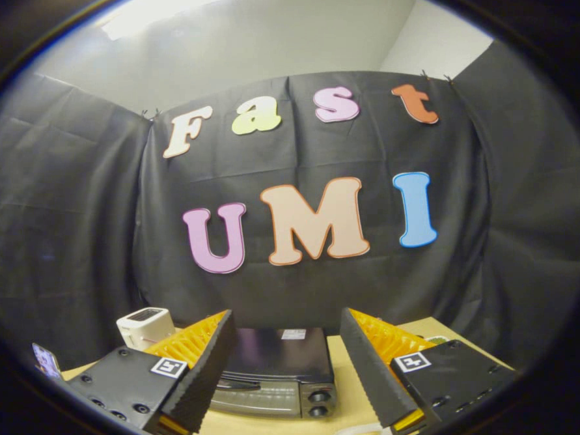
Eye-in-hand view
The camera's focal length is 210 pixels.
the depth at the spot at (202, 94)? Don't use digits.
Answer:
One hundred three centimetres.
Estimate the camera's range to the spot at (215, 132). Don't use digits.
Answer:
Eighty-eight centimetres.
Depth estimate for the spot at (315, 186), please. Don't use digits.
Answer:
Seventy-three centimetres.
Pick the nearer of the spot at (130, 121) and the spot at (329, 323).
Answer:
The spot at (329, 323).
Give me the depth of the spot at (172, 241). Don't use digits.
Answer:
Eighty-three centimetres.
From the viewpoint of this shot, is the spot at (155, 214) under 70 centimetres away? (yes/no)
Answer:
No.
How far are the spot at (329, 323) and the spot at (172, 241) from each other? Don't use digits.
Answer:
Seventy-five centimetres.
